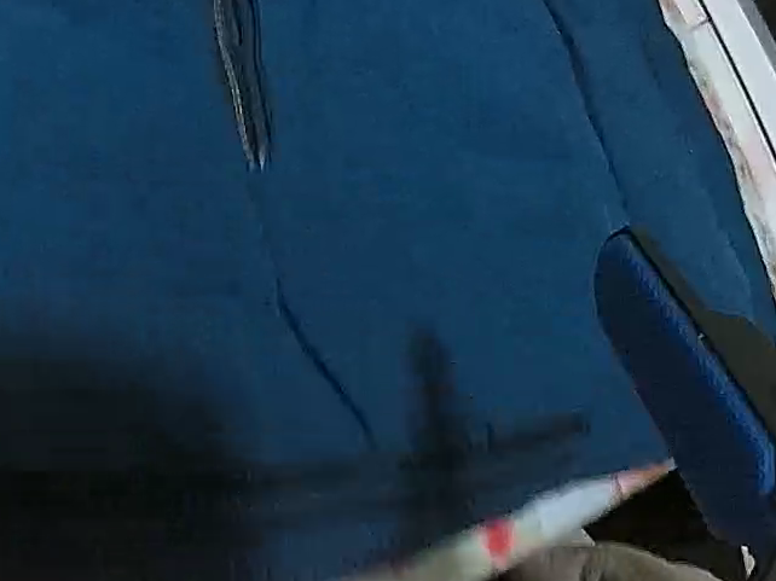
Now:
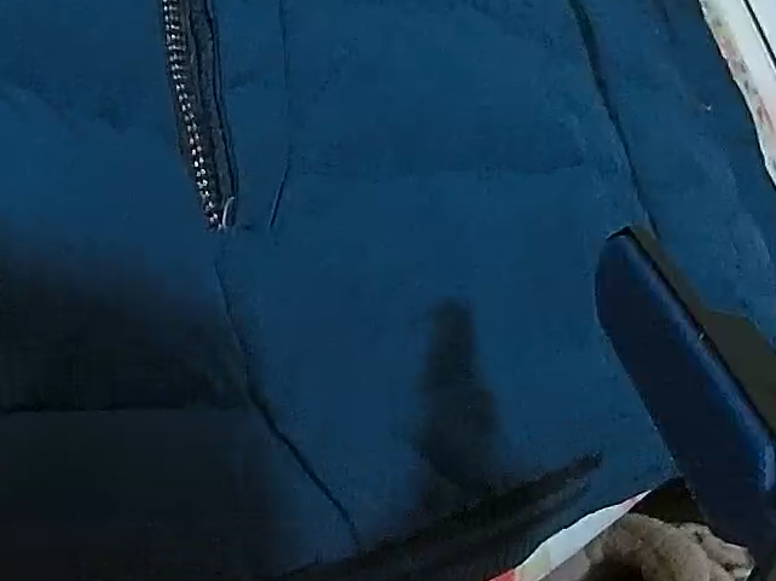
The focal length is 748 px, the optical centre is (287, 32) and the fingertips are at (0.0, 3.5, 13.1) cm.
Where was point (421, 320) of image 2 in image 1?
[428, 279]
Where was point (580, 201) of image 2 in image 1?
[573, 205]
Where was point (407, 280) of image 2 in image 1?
[416, 243]
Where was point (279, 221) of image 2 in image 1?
[307, 171]
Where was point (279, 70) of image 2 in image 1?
[309, 52]
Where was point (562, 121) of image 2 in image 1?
[556, 133]
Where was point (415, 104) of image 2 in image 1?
[429, 103]
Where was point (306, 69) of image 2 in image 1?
[331, 54]
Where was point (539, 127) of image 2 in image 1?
[535, 135]
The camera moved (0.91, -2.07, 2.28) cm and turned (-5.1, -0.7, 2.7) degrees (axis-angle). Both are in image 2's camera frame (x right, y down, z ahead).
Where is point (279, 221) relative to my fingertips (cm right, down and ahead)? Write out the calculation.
In image 1: (307, 171)
Lens distortion: small
Corrected for the turn = (307, 171) rotated by (5.1, 0.7, -2.7) degrees = (321, 102)
Disparity in y = 102 - 221 = -119 px
Pixels from centre = 102 - 32 = 70 px
Depth = (focal length * move down - pixels from centre * move ahead) / disparity = (748 * (-2.07) - 70 * 2.28) / (-119) = (-1548.36 - 159.6) / (-119) = -1707.96 / (-119) = 14.4 cm
Right of the camera = (x - centre x) * depth / focal length = (279 - 287) * 14.4 / 748 = -0.2 cm
Down from the camera = (y - centre y) * depth / focal length = (221 - 32) * 14.4 / 748 = 3.6 cm
From the fingertips = (right, down, depth) - fingertips = (-0.2, 3.6, 14.4) - (0.0, 3.5, 13.1) = (-0.2, 0.1, 1.3) cm
Would closing now pinch that exact spot? maybe
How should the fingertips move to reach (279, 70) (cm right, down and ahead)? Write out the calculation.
In image 1: (309, 52)
Lens distortion: small
Corrected for the turn = (309, 52) rotated by (5.1, 0.7, -2.7) degrees = (318, -16)
Disparity in y = -16 - 70 = -86 px
Pixels from centre = -16 - 32 = -48 px
Depth = (focal length * move down - pixels from centre * move ahead) / disparity = (748 * (-2.07) - (-48) * 2.28) / (-86) = (-1548.36 - (-109.44)) / (-86) = -1438.92 / (-86) = 16.7 cm
Right of the camera = (x - centre x) * depth / focal length = (279 - 287) * 16.7 / 748 = -0.2 cm
Down from the camera = (y - centre y) * depth / focal length = (70 - 32) * 16.7 / 748 = 0.8 cm
From the fingertips = (right, down, depth) - fingertips = (-0.2, 0.8, 16.7) - (0.0, 3.5, 13.1) = (-0.2, -2.7, 3.6) cm
Would closing now pinch that exact spot? no
